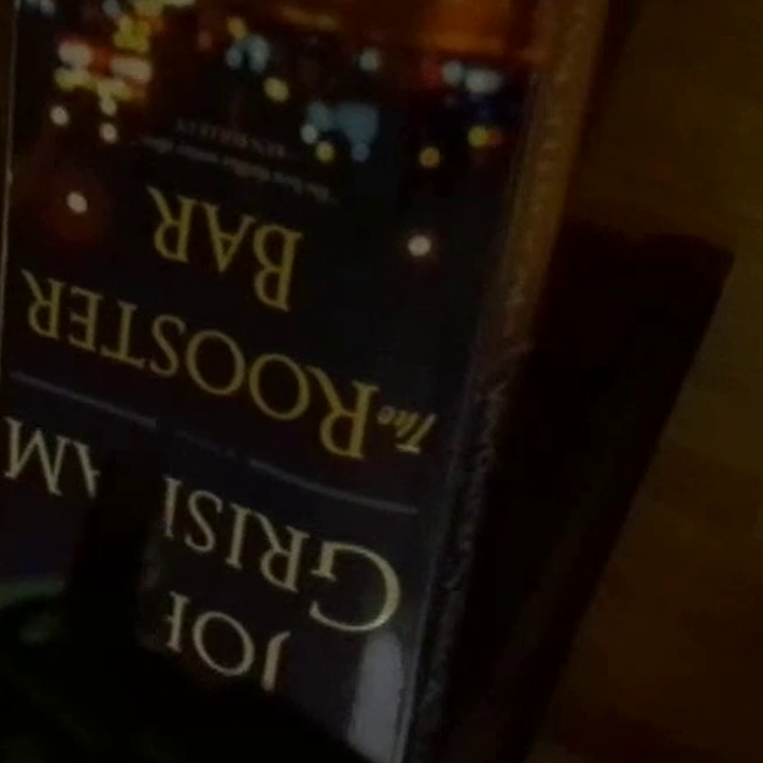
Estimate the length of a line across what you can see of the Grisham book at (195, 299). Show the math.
Physical size ≈ 10.8 cm
Edge pixels: (2, 261), (519, 365)
Size in the image = sqrt((519 - 2)^2 + (365 - 261)^2) = 527 px
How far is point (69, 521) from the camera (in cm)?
28.3
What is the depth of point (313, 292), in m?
0.239
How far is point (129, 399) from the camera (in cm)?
26.7
